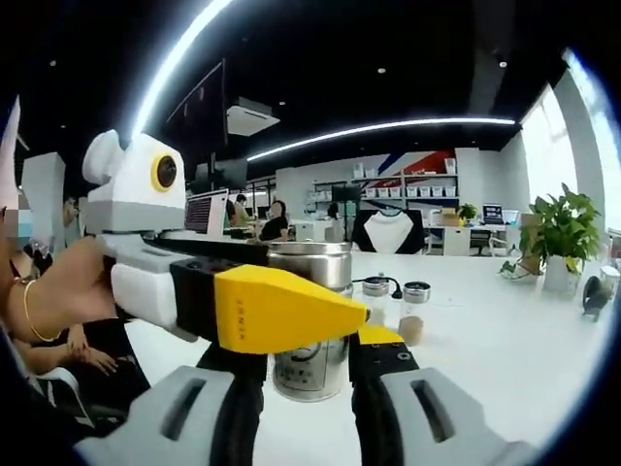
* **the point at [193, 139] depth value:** 0.7 metres
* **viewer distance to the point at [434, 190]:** 4.1 metres
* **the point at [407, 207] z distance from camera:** 4.6 metres
